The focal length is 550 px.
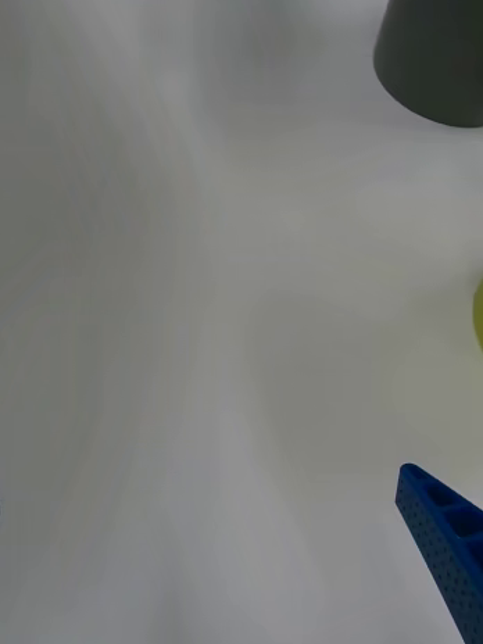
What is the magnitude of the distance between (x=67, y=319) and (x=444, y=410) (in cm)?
28.8

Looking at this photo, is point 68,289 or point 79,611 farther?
point 68,289

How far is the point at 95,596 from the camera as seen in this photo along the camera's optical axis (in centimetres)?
31.8

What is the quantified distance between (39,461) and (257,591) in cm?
16.1

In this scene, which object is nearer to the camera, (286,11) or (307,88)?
(307,88)

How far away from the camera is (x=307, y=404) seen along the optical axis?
1.316 feet

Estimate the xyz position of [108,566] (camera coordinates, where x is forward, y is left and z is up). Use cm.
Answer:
(32.6, 8.1, -15.0)

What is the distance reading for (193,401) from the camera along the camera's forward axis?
38.6 cm

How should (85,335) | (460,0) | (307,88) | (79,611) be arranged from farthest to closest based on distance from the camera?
(307,88)
(460,0)
(85,335)
(79,611)

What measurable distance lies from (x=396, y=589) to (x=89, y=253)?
0.322m

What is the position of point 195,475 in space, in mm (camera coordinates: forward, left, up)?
(363, 31, -103)

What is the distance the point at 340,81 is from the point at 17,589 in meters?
0.535

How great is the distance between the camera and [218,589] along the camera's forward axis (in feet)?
1.094

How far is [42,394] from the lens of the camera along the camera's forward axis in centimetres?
36.6

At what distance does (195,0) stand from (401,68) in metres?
0.238

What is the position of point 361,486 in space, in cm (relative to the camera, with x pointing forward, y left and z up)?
(38.0, -8.2, -11.3)

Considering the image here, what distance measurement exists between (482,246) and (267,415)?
25.4 centimetres

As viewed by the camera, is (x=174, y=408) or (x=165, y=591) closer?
(x=165, y=591)

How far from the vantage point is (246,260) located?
1.475 feet

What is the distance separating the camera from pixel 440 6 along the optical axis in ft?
1.552

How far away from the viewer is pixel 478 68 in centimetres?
49.4

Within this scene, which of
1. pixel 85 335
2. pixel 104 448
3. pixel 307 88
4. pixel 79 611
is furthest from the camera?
pixel 307 88

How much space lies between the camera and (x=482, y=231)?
501mm
